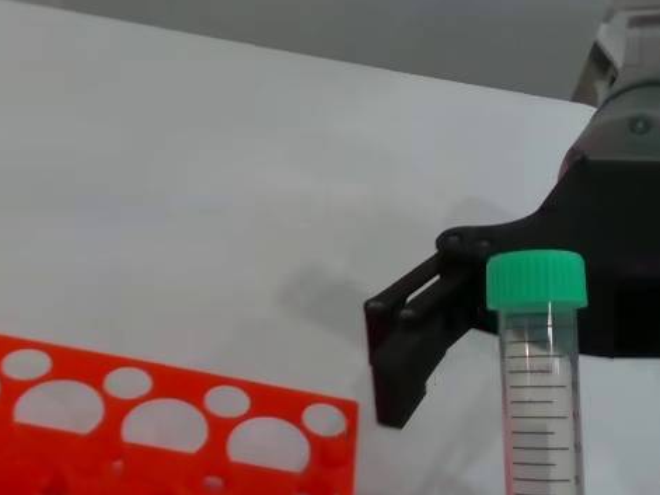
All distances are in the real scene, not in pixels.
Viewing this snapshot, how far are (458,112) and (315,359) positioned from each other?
35.3cm

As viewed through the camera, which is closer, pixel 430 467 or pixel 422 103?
pixel 430 467

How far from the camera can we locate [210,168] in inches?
22.80

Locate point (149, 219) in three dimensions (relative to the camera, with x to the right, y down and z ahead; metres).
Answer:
(-0.109, -0.017, 0.517)

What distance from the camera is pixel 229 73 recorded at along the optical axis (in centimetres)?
70.5

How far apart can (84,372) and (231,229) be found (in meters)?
0.201

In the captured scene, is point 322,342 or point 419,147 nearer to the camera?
point 322,342

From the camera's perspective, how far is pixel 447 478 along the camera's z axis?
395 millimetres

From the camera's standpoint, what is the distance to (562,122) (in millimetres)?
752

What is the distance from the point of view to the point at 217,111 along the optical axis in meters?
0.648

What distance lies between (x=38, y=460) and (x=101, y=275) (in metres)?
0.173

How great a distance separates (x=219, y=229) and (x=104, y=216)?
0.223ft

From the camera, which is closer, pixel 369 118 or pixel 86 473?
pixel 86 473

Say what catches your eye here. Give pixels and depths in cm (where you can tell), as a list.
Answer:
- tube [537,432]
- rack [108,488]: 30.2 cm

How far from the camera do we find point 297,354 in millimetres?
445

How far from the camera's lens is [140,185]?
0.546 metres

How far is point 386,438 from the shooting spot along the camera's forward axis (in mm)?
408

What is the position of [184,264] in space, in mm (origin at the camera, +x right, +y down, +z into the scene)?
(-83, 10, 488)
